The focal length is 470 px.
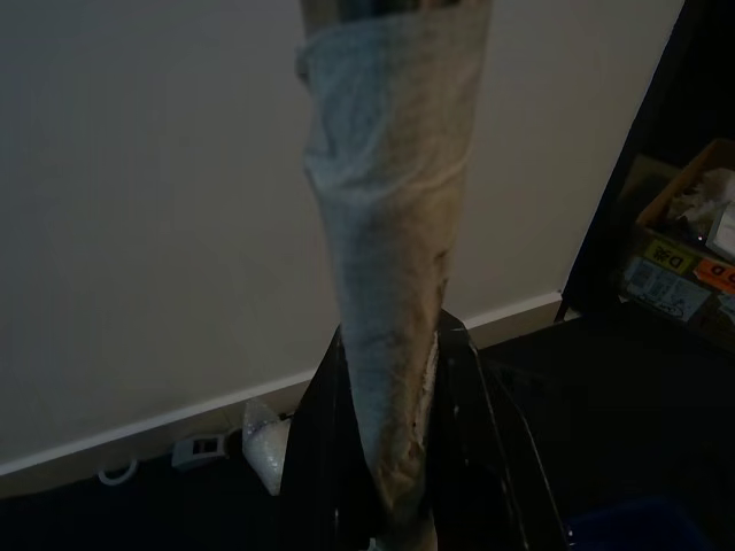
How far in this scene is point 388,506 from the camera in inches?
2.62

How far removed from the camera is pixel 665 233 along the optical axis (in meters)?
0.934

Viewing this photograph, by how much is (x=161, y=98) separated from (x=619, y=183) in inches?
25.68

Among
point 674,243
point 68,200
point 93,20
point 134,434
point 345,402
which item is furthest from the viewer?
point 674,243

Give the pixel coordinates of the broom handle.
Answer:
[391, 288]

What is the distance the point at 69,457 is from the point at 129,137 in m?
0.517

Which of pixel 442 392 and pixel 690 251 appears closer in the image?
pixel 442 392

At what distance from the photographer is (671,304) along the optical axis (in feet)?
2.981

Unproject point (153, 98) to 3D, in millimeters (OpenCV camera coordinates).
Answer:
(-189, -151, 411)

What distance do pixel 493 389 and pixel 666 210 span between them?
114.1cm

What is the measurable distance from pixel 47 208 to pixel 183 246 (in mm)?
128

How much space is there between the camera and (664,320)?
36.93 inches

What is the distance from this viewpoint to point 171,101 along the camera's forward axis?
0.417 meters

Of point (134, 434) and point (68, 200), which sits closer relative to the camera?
point (68, 200)

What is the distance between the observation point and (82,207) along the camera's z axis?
17.77 inches

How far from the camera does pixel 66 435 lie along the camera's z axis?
0.662m

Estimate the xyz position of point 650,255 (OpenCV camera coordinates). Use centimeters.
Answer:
(53.4, -2.9, 89.2)

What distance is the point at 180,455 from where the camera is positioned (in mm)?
725
